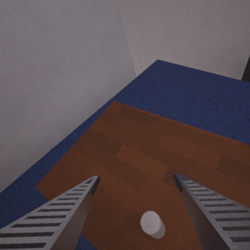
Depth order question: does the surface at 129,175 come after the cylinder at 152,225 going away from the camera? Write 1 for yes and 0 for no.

1

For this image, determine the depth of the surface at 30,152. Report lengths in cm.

Approx. 61.3 centimetres

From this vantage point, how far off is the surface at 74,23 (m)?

Approx. 0.520 metres

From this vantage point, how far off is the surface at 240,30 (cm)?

Approx. 213.8 centimetres

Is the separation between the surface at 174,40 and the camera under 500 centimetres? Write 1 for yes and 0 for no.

1

